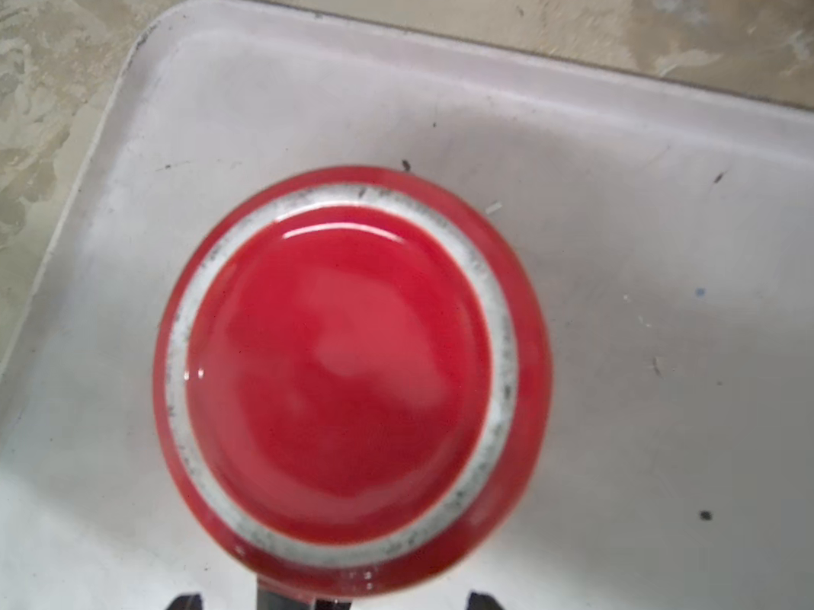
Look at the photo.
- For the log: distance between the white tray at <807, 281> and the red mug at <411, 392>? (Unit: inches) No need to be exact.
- 5 inches
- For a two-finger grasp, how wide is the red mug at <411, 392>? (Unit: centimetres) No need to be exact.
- 9 centimetres
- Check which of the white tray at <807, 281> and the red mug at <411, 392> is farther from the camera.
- The white tray
